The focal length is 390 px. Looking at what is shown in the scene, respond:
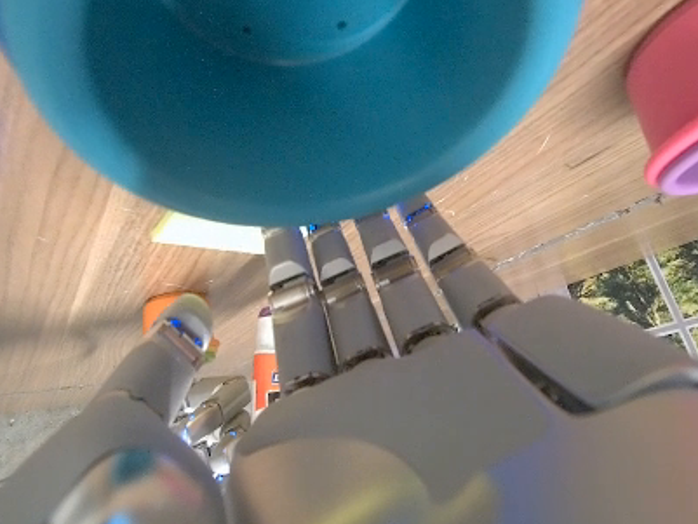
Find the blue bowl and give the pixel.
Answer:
[281,63]

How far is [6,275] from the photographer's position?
0.167 meters

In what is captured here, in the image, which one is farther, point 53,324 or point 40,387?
point 40,387

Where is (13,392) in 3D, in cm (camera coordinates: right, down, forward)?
(-28.1, 10.1, 33.3)

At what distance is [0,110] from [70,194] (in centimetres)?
3.4

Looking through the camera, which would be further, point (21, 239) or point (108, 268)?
point (108, 268)

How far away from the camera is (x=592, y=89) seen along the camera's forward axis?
12.9cm

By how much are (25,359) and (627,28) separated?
1.167ft

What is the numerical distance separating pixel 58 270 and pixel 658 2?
229 millimetres

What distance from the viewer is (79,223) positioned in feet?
0.472

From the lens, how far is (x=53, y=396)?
0.364 metres

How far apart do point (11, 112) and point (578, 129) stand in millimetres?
179

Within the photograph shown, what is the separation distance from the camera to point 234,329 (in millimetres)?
283

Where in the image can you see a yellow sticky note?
(213, 230)

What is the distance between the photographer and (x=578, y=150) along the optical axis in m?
0.160

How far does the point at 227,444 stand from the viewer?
0.866 ft

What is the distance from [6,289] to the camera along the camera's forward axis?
0.580ft

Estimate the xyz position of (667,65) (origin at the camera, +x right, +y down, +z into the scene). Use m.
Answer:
(0.101, -0.057, 0.121)
